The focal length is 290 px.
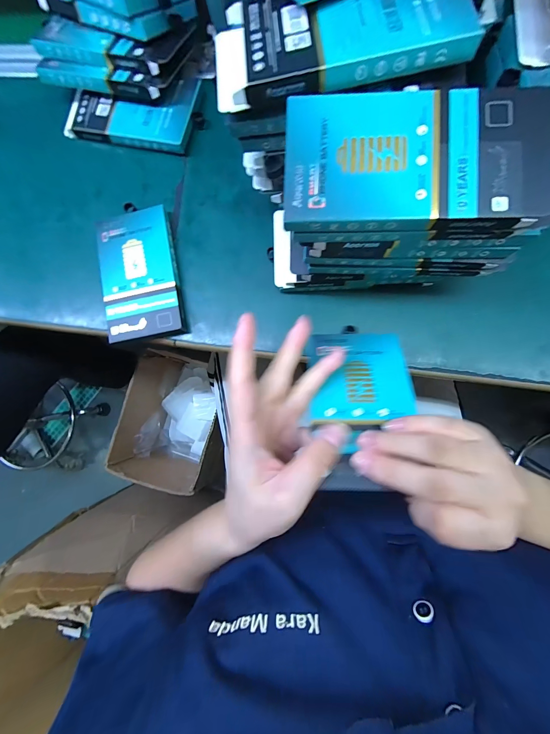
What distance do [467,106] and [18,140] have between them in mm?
459

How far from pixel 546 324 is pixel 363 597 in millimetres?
274

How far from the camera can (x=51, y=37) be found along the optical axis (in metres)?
0.292

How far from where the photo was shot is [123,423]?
2.239 ft

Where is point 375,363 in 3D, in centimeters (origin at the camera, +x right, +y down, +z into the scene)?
(8.3, -0.3, 23.8)

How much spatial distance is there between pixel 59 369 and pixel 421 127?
787mm

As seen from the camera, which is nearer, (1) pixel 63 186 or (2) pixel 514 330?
(2) pixel 514 330

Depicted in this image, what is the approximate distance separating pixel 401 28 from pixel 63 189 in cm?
35.3

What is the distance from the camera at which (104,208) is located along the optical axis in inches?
12.34

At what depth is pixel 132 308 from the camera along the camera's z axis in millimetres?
293

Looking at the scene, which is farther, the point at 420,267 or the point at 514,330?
the point at 514,330

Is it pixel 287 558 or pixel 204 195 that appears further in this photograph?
pixel 204 195

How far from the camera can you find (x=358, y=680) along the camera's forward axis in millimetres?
153

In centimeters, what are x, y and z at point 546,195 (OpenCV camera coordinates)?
(14.9, -9.4, 15.9)

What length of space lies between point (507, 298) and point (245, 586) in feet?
1.078

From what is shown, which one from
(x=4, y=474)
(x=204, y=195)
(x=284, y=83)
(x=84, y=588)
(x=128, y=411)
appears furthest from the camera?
(x=4, y=474)

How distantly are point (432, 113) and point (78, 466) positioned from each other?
1203 millimetres

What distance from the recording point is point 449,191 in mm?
165

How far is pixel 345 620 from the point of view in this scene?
17.8 cm

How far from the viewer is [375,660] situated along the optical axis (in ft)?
0.523

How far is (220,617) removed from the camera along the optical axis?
0.194 metres

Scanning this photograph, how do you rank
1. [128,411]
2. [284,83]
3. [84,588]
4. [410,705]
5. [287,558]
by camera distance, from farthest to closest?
[128,411] > [84,588] > [287,558] > [284,83] > [410,705]

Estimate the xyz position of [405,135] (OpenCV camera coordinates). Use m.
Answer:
(0.076, -0.133, 0.168)
